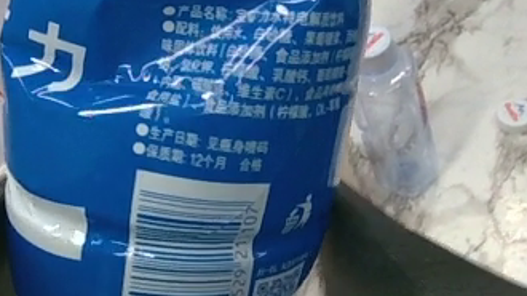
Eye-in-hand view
1. To approach the small bluish bottle at (392, 117) from its side facing away from the gripper, should you come in from the right or left, in the camera's view?
right
2. To slide the small bluish bottle at (392, 117) to the horizontal centre of the photo, which way should it move, right or left?
left
